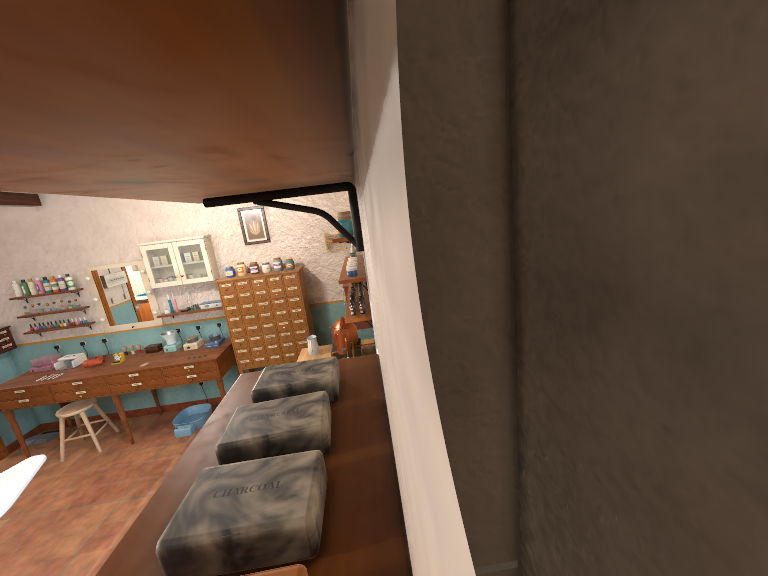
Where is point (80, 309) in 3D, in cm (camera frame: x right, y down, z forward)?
(-302.7, 21.4, 314.7)

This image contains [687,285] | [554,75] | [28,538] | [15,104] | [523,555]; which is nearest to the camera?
[15,104]

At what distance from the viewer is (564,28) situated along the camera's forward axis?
0.306 meters

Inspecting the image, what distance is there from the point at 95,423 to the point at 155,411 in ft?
2.150

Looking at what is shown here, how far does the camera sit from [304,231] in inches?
127.94

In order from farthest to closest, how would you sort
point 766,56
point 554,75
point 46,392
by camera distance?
point 46,392 > point 554,75 > point 766,56

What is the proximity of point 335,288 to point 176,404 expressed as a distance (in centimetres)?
224.8

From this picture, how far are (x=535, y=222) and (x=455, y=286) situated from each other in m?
0.139

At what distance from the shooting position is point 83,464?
2883mm

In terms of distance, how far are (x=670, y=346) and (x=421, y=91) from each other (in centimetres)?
38.5

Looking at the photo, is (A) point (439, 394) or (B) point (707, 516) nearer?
(B) point (707, 516)

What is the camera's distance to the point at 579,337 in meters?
0.346

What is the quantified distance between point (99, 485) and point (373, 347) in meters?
2.544

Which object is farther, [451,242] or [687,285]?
[451,242]

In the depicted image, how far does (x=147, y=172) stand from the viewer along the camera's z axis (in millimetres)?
148

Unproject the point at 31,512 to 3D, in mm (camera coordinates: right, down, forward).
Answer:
(-2702, 1721, 2419)

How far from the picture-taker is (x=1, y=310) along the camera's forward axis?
318.2cm

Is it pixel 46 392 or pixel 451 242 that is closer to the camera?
pixel 451 242

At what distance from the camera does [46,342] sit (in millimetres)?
3290

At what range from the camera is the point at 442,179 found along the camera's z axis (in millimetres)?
438

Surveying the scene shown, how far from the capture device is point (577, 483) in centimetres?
38.8

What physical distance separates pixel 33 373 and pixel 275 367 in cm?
438.7

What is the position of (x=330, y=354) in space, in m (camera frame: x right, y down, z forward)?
(-0.424, 0.528, 2.503)
